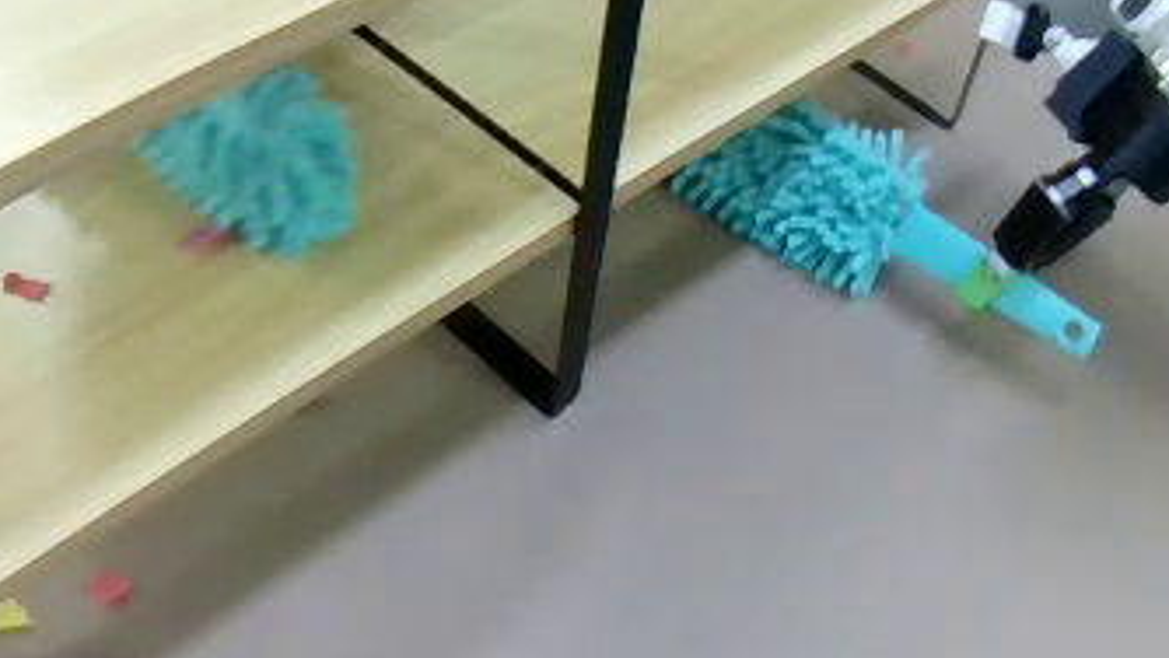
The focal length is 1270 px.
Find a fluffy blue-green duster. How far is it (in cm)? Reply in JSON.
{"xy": [257, 159], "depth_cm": 55.1}
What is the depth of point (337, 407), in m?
0.716
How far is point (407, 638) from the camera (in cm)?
63.7
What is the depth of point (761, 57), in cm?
66.0
